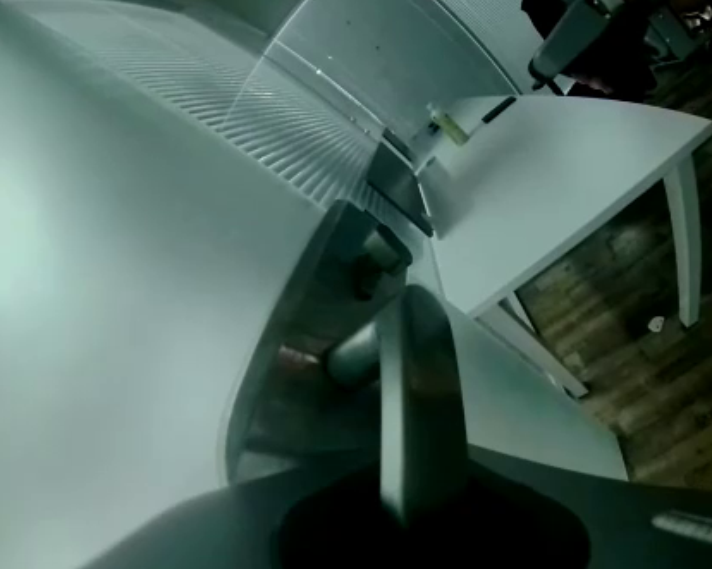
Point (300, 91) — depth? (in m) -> 1.031 metres
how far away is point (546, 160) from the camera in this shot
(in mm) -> 441 millimetres
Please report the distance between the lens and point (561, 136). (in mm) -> 434 millimetres
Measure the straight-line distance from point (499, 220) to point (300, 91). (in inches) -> 41.4 inches
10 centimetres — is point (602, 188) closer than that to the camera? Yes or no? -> no
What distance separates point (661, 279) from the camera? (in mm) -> 548 millimetres
